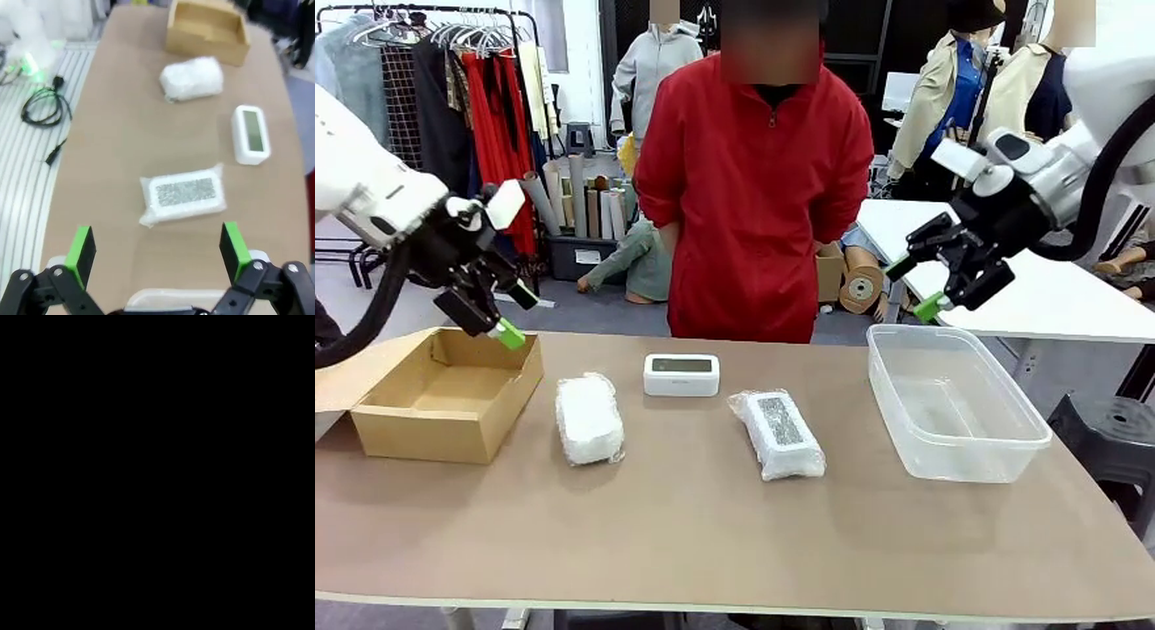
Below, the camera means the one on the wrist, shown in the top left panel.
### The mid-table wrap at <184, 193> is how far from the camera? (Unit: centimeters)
43.9

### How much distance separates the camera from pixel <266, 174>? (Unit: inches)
20.9

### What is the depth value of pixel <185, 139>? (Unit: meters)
0.551

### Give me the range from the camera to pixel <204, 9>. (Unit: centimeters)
68.6

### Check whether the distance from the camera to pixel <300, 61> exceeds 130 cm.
yes

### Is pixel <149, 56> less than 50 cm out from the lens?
no

